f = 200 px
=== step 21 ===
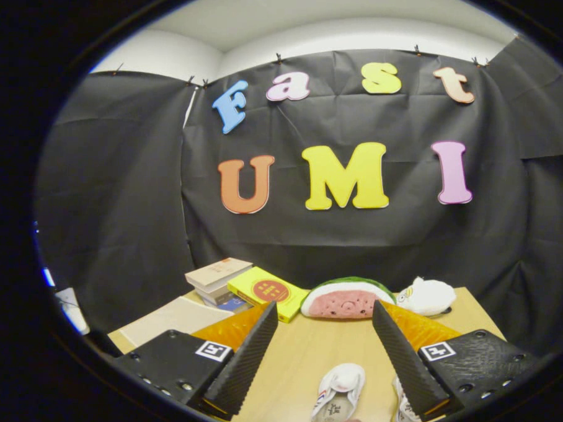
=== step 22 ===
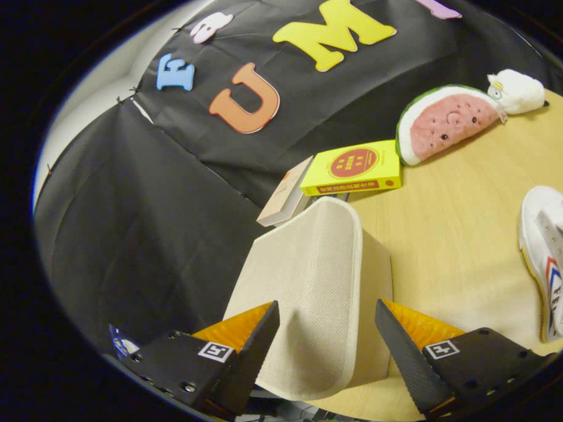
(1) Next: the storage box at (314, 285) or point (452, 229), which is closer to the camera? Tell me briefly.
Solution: The storage box at (314, 285), by the look of it.
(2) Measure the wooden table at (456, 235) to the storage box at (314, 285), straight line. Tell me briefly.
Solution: ~23.7 cm
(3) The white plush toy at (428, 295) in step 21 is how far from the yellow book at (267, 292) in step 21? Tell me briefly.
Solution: Straight line: 52.3 cm.
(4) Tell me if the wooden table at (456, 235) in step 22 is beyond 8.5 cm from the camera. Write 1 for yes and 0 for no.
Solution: 1
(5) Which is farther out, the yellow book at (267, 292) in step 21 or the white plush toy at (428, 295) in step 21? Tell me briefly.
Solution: The yellow book is farther.
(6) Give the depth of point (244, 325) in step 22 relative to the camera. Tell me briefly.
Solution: Close to 10.7 cm.
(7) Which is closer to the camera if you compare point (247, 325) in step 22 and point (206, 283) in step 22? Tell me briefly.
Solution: Point (247, 325) in step 22.
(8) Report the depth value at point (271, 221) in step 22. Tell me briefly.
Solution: It's roughly 65.5 cm from the lens.
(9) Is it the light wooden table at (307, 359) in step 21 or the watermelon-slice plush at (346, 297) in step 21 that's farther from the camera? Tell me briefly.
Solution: That would be the watermelon-slice plush.
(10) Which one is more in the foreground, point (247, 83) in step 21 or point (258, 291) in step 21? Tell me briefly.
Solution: Point (258, 291) in step 21 is closest.
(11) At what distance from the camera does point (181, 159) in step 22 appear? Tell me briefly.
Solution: Depth: 97.9 cm.
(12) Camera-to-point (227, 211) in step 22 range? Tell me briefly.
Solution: 103.0 cm from the camera.
